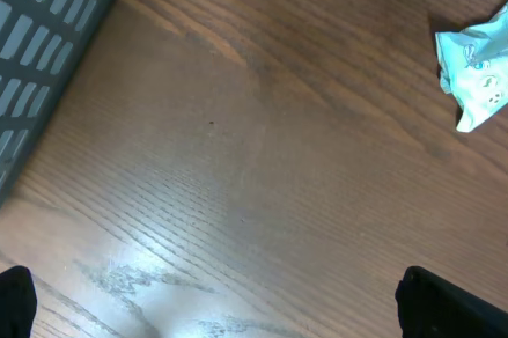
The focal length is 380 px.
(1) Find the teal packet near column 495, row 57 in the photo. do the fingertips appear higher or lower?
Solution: The fingertips are lower in the photo.
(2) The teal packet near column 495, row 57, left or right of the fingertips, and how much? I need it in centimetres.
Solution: Roughly 20.3 cm right.
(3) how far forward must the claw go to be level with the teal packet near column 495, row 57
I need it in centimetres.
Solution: Around 19.9 cm forward.
